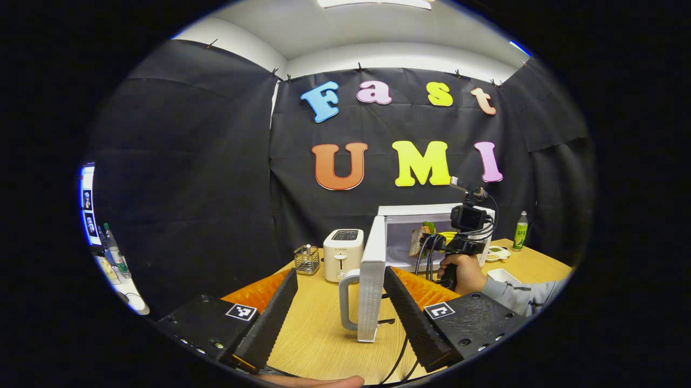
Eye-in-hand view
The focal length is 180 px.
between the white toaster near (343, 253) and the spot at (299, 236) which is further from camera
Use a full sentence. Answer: Looking at the white toaster near (343, 253) and the spot at (299, 236), the one further back is the spot at (299, 236).
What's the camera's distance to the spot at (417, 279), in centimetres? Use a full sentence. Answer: The camera sees the spot at (417, 279) at a depth of 11.5 centimetres.
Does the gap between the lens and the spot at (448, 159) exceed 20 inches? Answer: Yes.
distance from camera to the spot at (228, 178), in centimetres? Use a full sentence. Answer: The spot at (228, 178) lies at roughly 67.6 centimetres from the camera.
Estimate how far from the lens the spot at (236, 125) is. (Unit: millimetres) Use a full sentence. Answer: The spot at (236, 125) sits 692 millimetres from the camera.
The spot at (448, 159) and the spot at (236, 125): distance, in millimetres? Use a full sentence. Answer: The straight-line distance between the spot at (448, 159) and the spot at (236, 125) is 1152 millimetres.
